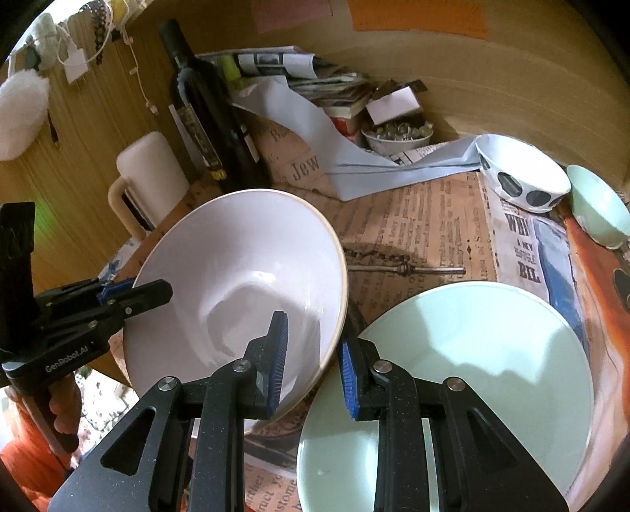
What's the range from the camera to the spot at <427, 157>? The estimated depth of the spot at <427, 157> from the camera is 268 millimetres.
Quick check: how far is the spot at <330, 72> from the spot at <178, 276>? A straight line from the spot at <330, 72> to the spot at <178, 276> would be 336 millimetres long.
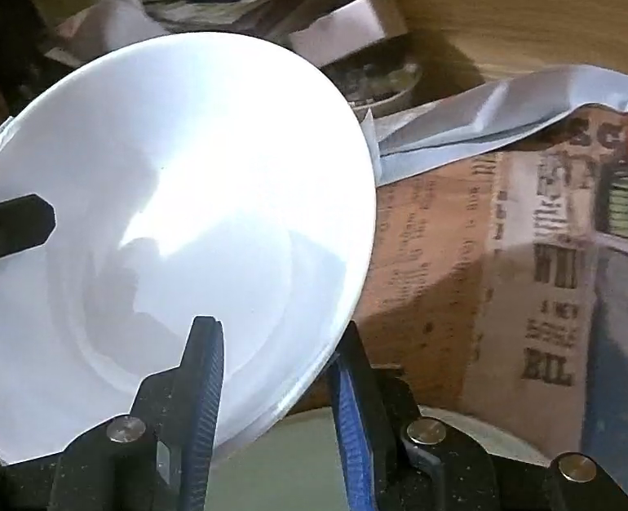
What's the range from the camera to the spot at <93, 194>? The estimated depth of the spot at <93, 194> from the camera is 179 millimetres.
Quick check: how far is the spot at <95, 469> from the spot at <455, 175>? A straight line from the spot at <95, 469> to the spot at <455, 175> would be 312 millimetres long.
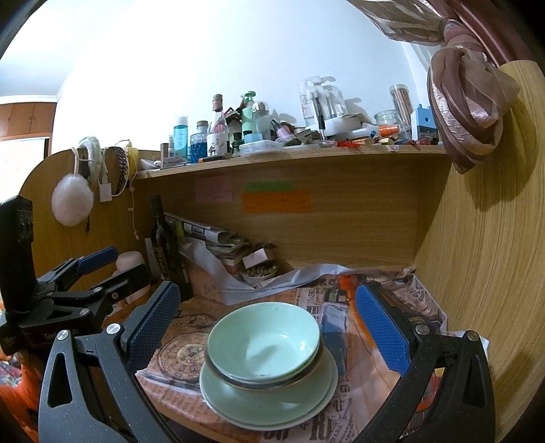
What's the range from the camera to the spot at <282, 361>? The estimated depth of the spot at <282, 361> from the camera is 241 millimetres.
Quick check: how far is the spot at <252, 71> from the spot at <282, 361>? A straight line from the spot at <252, 71> to the spot at <282, 361> would be 756 millimetres long.
